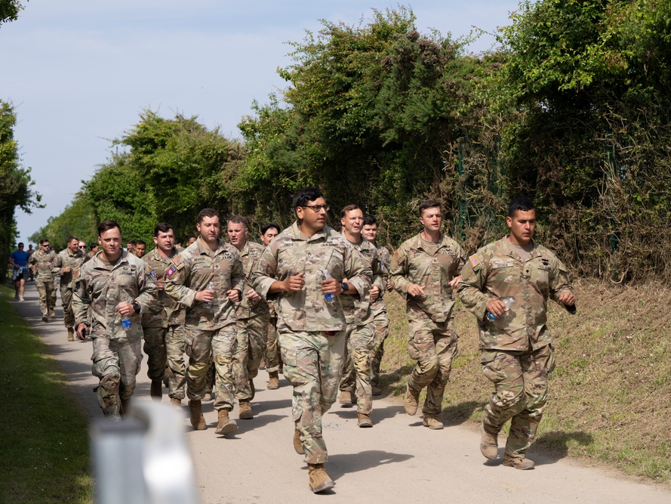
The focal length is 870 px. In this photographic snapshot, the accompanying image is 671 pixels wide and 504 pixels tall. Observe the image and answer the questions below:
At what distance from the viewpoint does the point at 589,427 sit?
28.9ft

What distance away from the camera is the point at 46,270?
2425cm

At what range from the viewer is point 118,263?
31.1 ft

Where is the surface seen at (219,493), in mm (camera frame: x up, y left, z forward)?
(-1991, 961, 7205)

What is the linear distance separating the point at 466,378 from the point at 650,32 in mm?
4908

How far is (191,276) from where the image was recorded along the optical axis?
33.4ft

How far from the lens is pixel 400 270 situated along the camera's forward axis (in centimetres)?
1063

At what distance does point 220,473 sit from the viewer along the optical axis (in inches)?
312

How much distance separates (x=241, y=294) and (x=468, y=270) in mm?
3045

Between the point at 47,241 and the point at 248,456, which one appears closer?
the point at 248,456

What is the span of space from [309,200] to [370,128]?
11649mm

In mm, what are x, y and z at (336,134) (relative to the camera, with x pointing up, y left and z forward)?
(2715, -17, 20270)

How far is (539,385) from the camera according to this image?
7853 mm

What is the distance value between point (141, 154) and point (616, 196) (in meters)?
33.1

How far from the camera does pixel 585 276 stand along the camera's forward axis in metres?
12.5

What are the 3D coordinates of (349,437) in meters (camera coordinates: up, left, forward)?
(-2.03, -0.15, 9.58)

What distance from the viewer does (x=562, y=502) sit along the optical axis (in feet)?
22.0

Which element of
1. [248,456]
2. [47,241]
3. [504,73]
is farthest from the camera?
[47,241]

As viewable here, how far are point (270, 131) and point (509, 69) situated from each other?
54.7ft

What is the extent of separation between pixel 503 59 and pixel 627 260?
549cm

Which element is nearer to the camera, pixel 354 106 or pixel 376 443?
pixel 376 443

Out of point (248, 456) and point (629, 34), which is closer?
point (248, 456)

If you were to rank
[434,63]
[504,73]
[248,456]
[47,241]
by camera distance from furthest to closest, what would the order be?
[47,241]
[434,63]
[504,73]
[248,456]
